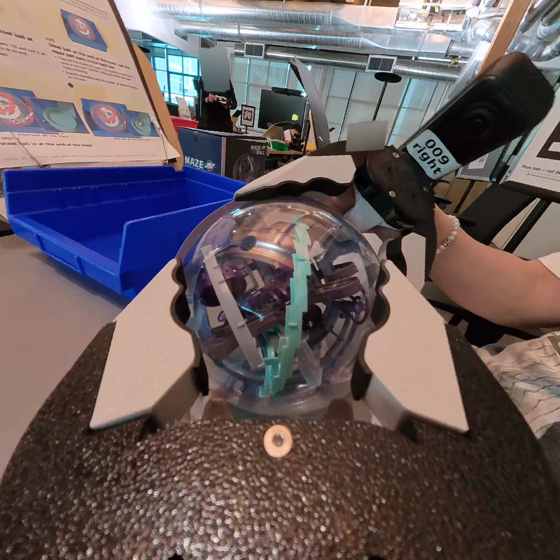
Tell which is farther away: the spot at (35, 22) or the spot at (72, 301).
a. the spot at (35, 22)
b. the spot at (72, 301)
a.

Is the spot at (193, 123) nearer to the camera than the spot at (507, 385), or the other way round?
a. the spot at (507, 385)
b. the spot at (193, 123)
a.

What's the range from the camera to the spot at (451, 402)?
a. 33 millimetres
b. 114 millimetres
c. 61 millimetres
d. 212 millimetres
c.

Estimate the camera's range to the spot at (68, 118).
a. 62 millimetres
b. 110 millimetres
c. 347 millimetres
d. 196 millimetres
c.

